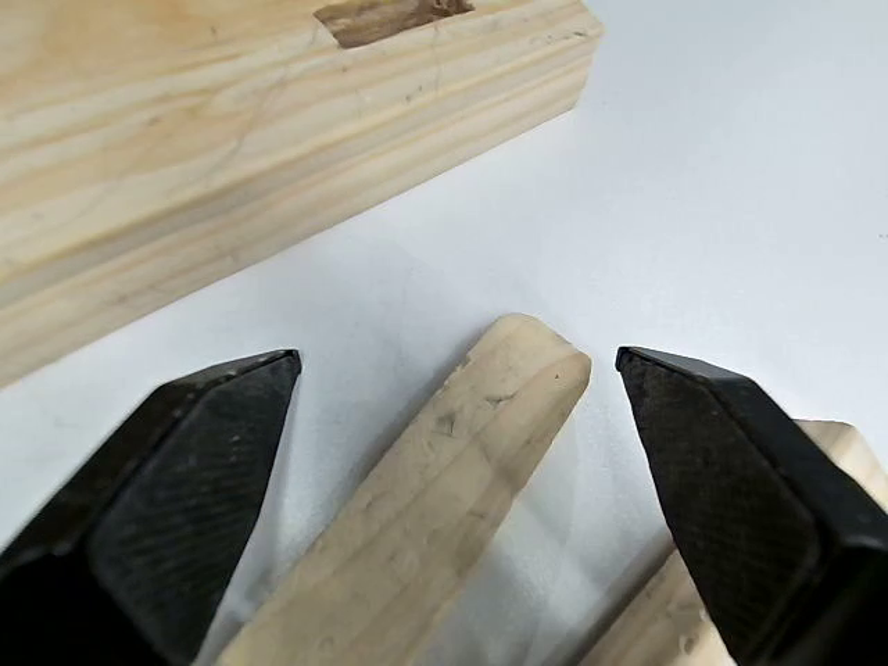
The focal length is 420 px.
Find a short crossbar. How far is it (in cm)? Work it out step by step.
Pixel: (446, 458)
Endpoints: (365, 480), (472, 566)
Size in the image = √((472 - 365)² + (566 - 480)²) = 137 px
True size ≈ 2.8 cm
Depth = focal length · true size / size in the image = 420 · 2.8 / 137 = 8.6 cm
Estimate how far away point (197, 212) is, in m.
0.09
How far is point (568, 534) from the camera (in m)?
0.10
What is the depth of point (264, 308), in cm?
10.4
